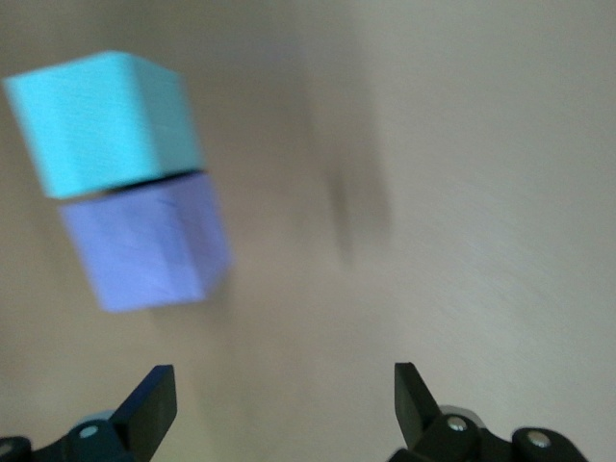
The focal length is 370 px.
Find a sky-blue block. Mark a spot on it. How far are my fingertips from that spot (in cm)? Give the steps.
Where the fingertips would meet: at (285, 368), depth ≈ 16.4 cm
Sky-blue block: at (103, 117), depth ≈ 17.7 cm
Ahead = object depth − fingertip depth = 17.7 − 16.4 = 1.3 cm
Right of the fingertips ≈ -8.8 cm
Down from the fingertips ≈ -11.5 cm
Distance = √(ahead² + right² + down²) = √(1.3² + (-8.8)² + (-11.5)²) = 14.5 cm
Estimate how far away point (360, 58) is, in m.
0.21
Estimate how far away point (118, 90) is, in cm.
17.4
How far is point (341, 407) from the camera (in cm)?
26.9
